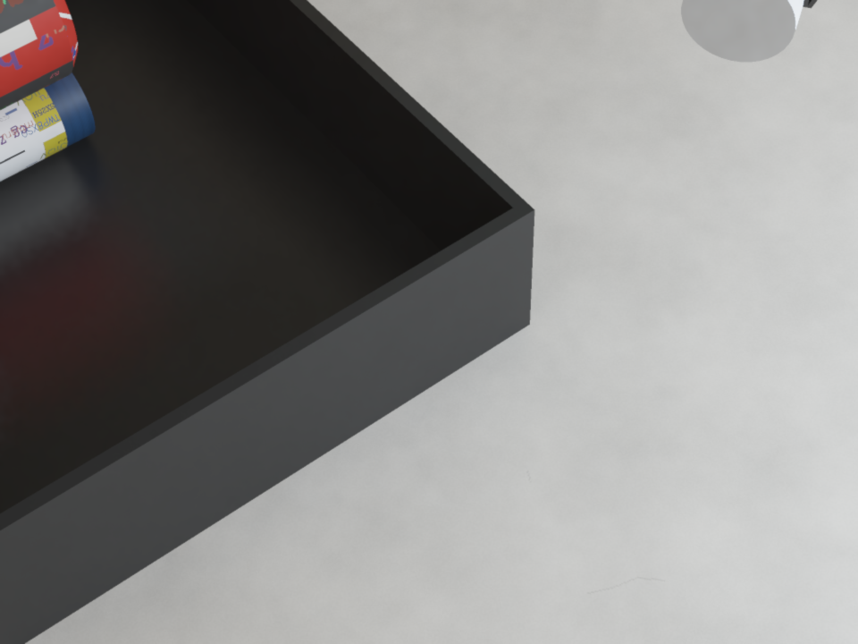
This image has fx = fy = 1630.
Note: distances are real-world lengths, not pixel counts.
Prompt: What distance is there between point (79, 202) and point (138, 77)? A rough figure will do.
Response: approx 9 centimeters

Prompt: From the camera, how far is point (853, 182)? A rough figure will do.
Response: Point (853, 182) sits about 76 centimeters away.

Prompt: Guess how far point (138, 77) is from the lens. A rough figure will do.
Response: The camera is 81 centimeters from point (138, 77).

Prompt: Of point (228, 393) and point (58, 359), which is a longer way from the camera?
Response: Point (58, 359) is further away.

